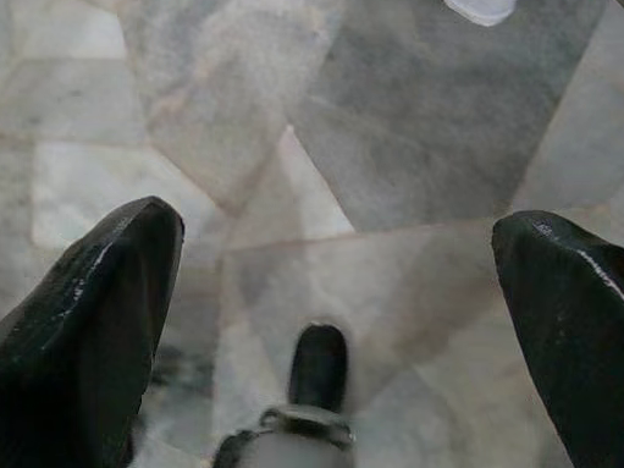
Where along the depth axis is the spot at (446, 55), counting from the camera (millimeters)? ~669 millimeters
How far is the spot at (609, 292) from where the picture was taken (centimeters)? ~7.0 centimeters
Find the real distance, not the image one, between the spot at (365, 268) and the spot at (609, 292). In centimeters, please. ~59.2 centimeters
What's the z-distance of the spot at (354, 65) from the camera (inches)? ~26.7 inches
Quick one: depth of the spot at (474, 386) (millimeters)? ~645 millimeters
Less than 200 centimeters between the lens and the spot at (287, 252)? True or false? true
